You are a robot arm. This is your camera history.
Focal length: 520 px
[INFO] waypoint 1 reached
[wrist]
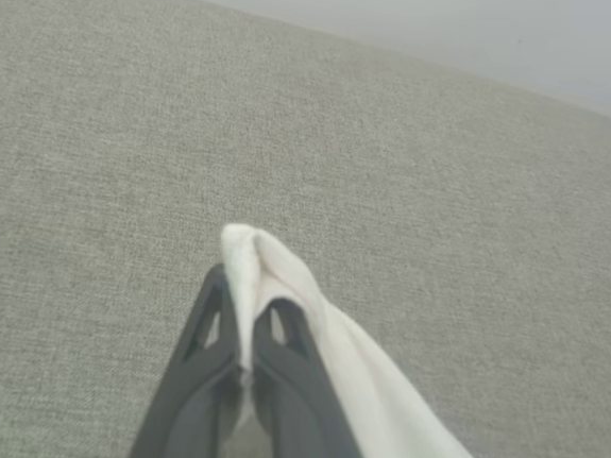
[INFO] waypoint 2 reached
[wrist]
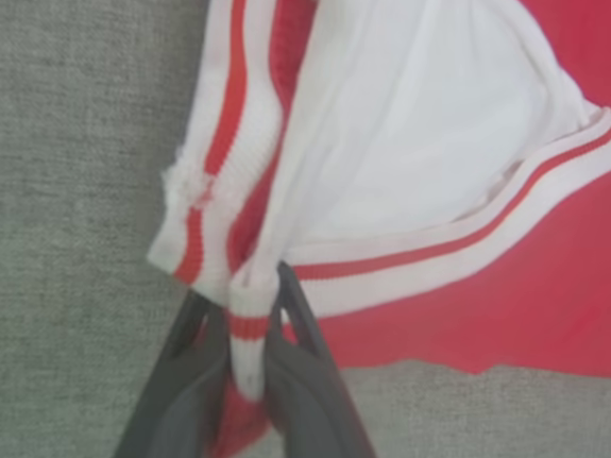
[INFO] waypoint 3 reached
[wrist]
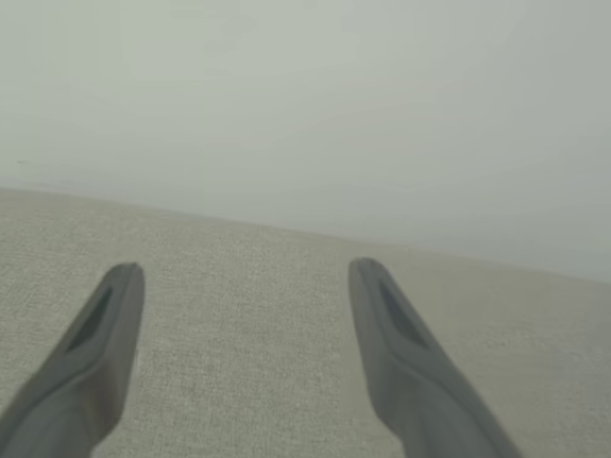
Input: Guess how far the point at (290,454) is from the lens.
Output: I'd estimate 260 mm.
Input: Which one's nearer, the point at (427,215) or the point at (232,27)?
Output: It looks like the point at (232,27) is nearer.
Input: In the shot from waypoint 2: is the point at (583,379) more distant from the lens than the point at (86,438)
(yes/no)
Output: yes
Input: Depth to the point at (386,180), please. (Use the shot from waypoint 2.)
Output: 122 mm from the camera.
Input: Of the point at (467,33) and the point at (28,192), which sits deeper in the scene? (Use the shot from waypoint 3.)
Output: The point at (467,33) is more distant.
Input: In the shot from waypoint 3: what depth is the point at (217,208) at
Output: The camera is 709 mm from the point at (217,208).
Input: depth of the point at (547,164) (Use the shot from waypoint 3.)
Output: 669 mm, roughly.
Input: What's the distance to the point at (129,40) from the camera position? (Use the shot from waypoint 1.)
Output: 283 mm from the camera.
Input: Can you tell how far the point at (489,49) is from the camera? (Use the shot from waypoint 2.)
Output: 128 mm or so.
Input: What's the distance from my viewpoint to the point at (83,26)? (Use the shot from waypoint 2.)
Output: Depth: 119 mm.
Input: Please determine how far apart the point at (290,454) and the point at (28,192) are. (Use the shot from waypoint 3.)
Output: Approximately 372 mm.
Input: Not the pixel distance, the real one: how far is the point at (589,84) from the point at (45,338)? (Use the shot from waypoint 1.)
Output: Just about 683 mm.
